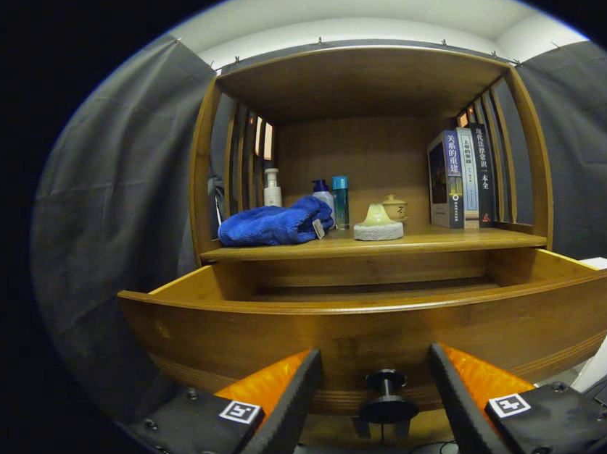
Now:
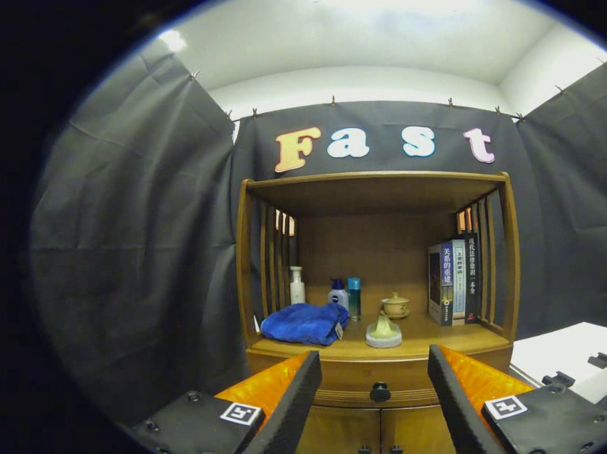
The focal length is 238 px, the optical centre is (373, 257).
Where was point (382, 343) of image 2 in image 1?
[376, 233]
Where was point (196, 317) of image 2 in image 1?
[172, 259]
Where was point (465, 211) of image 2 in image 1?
[467, 112]
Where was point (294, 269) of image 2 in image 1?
[269, 172]
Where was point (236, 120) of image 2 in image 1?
[218, 69]
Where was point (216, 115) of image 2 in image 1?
[197, 66]
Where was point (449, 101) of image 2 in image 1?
[443, 42]
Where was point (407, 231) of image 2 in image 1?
[401, 133]
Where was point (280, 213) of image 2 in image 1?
[254, 115]
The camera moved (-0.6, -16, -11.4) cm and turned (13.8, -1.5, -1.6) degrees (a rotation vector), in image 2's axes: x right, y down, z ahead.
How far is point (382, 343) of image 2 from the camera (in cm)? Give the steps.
Same point in image 1: (376, 233)
Lens distortion: too large to triangulate
Estimated depth ≈ 46.0 cm
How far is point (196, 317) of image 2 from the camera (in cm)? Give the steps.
Same point in image 1: (172, 259)
Lens distortion: too large to triangulate
Estimated depth ≈ 87.0 cm
